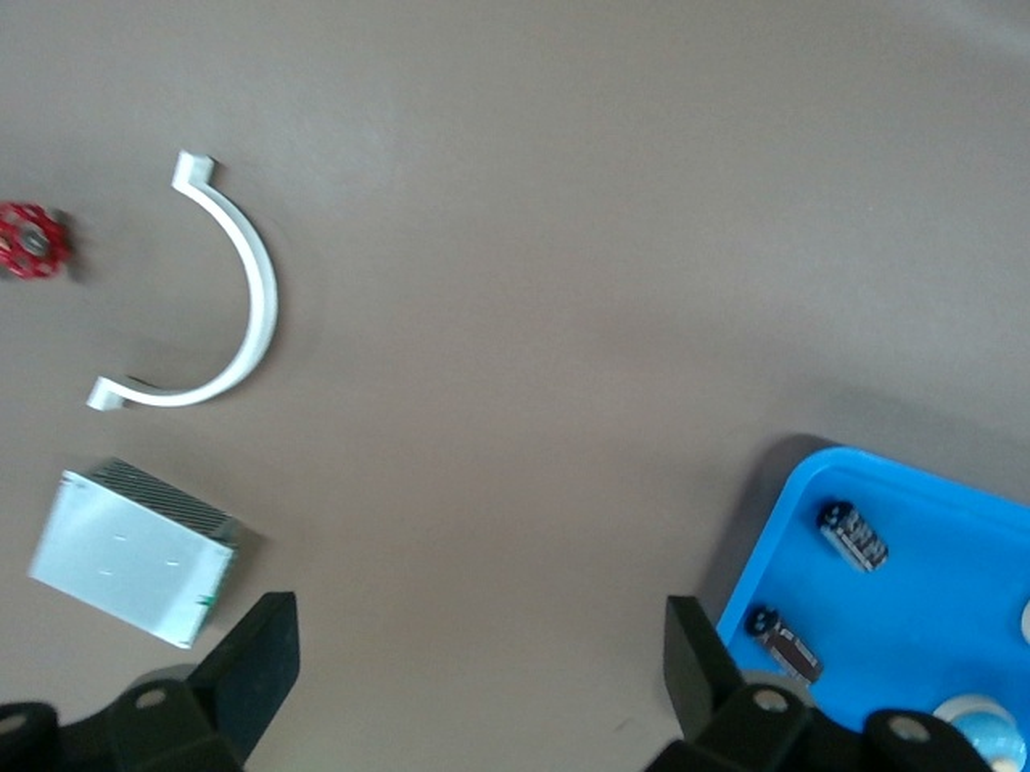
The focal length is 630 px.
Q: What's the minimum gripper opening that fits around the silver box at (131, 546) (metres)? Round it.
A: 0.13 m
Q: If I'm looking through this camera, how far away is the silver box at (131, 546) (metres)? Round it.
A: 0.46 m
